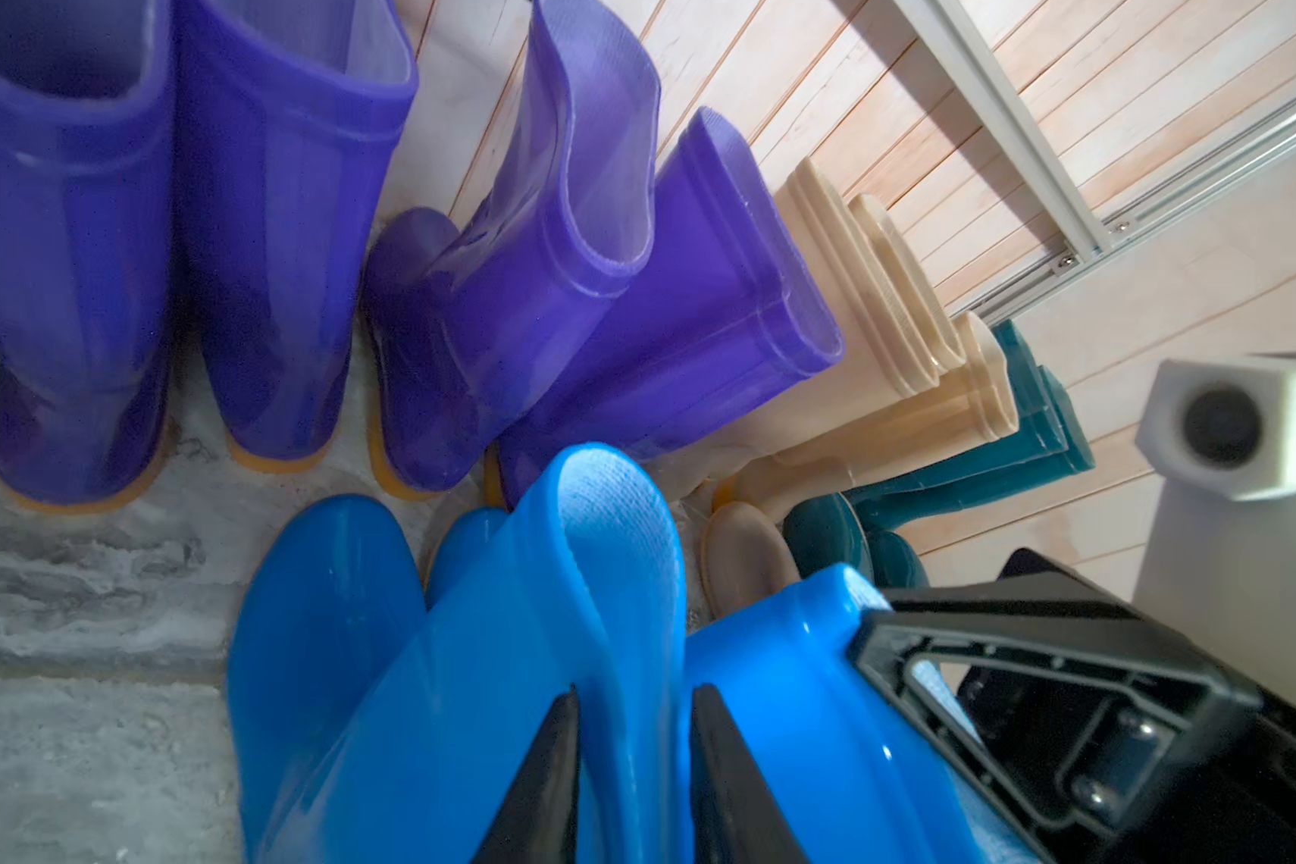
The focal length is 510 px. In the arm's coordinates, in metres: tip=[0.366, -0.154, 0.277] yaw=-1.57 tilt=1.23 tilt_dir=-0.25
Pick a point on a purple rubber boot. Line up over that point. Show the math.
Purple rubber boot: pixel (51, 259)
Going straight down, the gripper lands at: (637, 708)
Offset right in the picture ~ -0.126 m
Offset up in the picture ~ 0.071 m
Picture right, in the arm's axes = (cos(yaw), sin(yaw)) = (cos(-1.57), sin(-1.57)) = (0.001, -1.000)
Picture up, in the arm's axes = (-sin(yaw), cos(yaw)) = (1.000, 0.001)
Move = offset right * picture right + offset up * picture up = -0.126 * (0.001, -1.000) + 0.071 * (1.000, 0.001) = (0.071, 0.126) m
Target = tip + move = (0.366, -0.154) + (0.071, 0.126) = (0.437, -0.028) m
Distance to move = sqrt(0.071**2 + 0.126**2) = 0.145 m
Lined up already (within 0.02 m)? 0.145 >= 0.02, so no
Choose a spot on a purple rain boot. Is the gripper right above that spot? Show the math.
Purple rain boot: pixel (485, 303)
Going straight down, the gripper lands at: (637, 708)
Offset right in the picture ~ -0.036 m
Offset up in the picture ~ 0.139 m
Picture right, in the arm's axes = (cos(yaw), sin(yaw)) = (cos(-1.57), sin(-1.57)) = (0.001, -1.000)
Picture up, in the arm's axes = (-sin(yaw), cos(yaw)) = (1.000, 0.001)
Move = offset right * picture right + offset up * picture up = -0.036 * (0.001, -1.000) + 0.139 * (1.000, 0.001) = (0.139, 0.036) m
Target = tip + move = (0.366, -0.154) + (0.139, 0.036) = (0.505, -0.118) m
Distance to move = sqrt(0.139**2 + 0.036**2) = 0.144 m
Lined up (within 0.02 m)? 0.144 >= 0.02, so no
